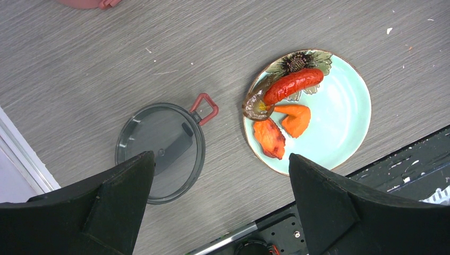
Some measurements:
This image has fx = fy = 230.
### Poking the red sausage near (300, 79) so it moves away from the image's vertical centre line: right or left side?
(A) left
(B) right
(A) left

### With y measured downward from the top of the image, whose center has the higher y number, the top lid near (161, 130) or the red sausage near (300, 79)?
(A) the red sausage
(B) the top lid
(B) the top lid

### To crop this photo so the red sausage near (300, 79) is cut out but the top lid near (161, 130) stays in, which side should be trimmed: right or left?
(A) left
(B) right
(B) right

